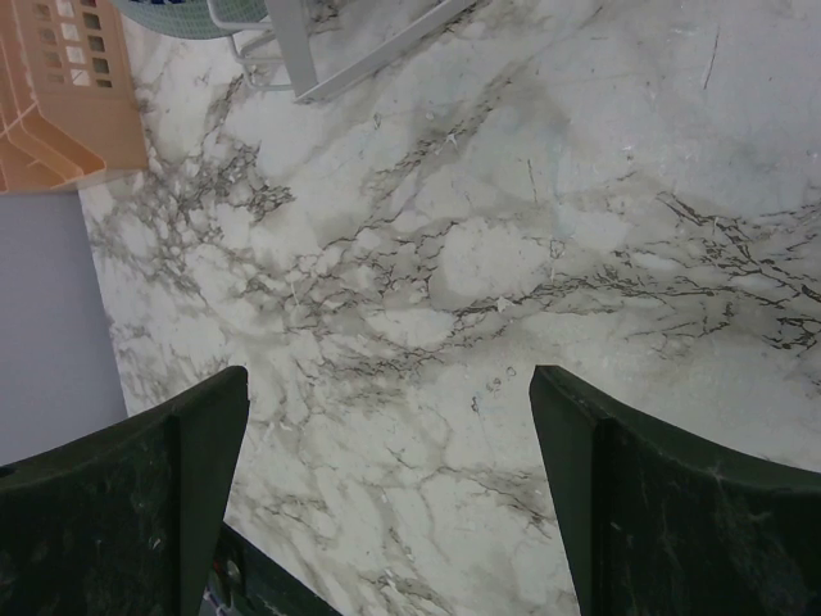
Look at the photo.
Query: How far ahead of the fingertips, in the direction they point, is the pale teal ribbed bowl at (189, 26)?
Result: approx. 0.18 m
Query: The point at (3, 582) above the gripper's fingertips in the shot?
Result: nope
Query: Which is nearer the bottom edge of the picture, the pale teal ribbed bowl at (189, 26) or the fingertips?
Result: the fingertips
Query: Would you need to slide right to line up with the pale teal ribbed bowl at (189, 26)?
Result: nope
